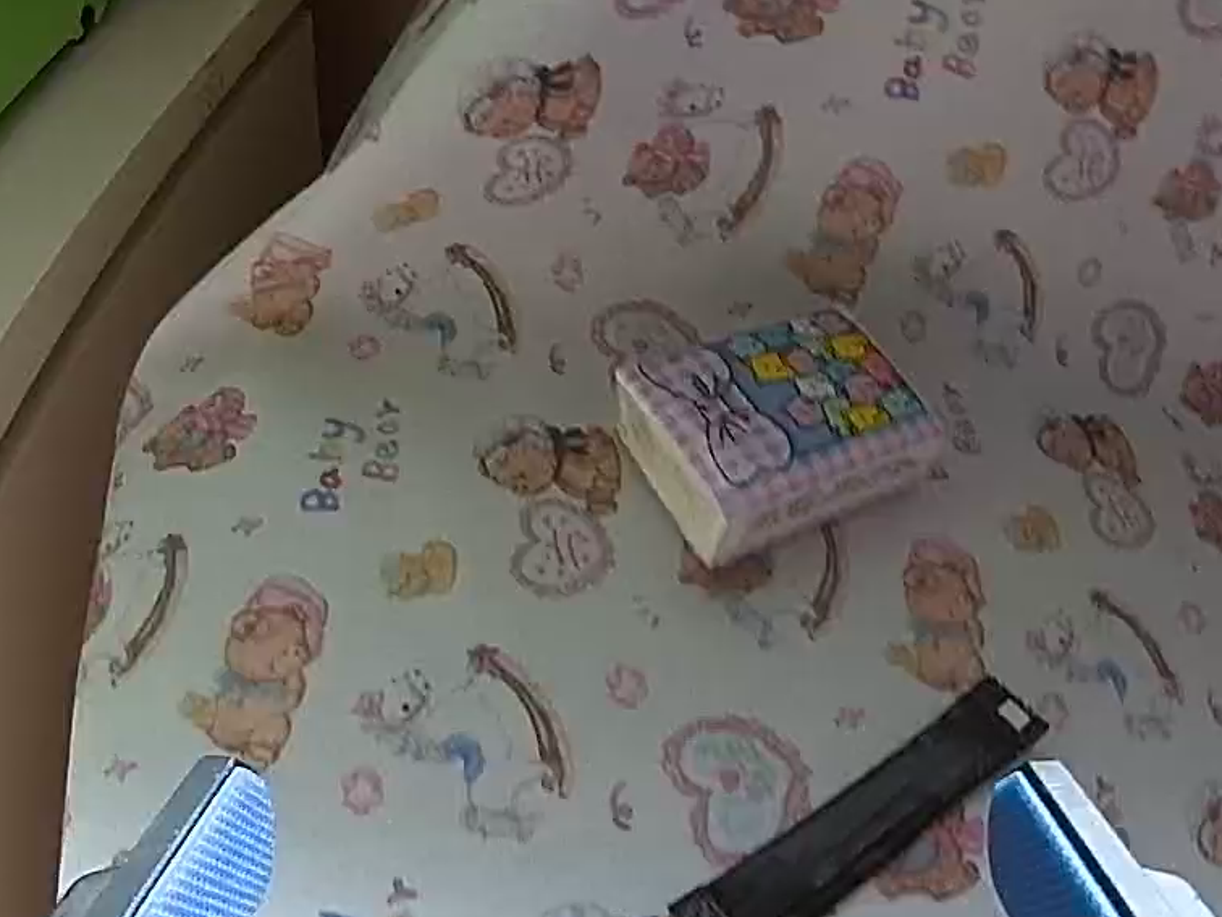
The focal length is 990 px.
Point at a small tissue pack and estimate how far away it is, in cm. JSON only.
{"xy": [781, 431], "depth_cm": 24.1}
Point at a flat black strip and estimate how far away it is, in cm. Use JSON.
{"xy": [859, 835], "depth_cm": 20.3}
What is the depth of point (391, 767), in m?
0.21
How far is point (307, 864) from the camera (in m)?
0.19
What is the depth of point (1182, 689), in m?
0.24
